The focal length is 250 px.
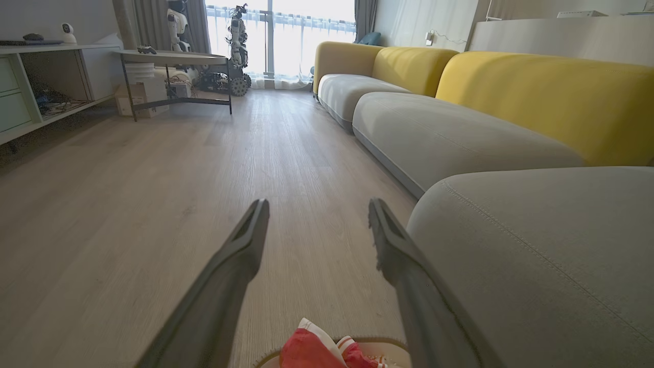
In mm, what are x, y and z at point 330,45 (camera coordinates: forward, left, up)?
(2677, -52, 1402)

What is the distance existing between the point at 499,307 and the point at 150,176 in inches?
52.00

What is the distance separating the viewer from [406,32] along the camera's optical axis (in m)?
2.68

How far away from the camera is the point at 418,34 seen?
8.051 ft

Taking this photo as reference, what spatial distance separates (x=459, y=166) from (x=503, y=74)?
0.78 m

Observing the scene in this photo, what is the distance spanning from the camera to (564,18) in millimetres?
1239

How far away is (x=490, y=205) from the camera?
475mm

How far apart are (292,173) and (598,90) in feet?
4.18

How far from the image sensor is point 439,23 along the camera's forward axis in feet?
7.11

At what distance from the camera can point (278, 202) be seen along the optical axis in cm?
102.2

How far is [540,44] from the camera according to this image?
1.36m

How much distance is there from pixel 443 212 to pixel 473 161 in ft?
1.24

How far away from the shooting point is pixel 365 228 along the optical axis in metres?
0.91

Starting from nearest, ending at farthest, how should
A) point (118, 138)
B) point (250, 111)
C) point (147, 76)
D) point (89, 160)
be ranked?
point (89, 160) → point (118, 138) → point (147, 76) → point (250, 111)

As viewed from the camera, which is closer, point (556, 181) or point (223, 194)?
point (556, 181)

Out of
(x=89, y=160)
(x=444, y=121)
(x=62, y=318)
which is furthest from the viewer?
(x=89, y=160)

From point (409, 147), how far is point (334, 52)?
2026 millimetres

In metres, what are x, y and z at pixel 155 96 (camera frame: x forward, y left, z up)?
(1.873, 1.289, 0.609)

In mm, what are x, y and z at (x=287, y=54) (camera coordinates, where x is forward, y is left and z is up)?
(3493, 523, 1699)

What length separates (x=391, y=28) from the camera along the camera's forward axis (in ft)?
9.83

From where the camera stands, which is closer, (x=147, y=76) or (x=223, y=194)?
(x=223, y=194)

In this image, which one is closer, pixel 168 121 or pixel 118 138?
pixel 118 138

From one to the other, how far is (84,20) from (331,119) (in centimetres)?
209.5
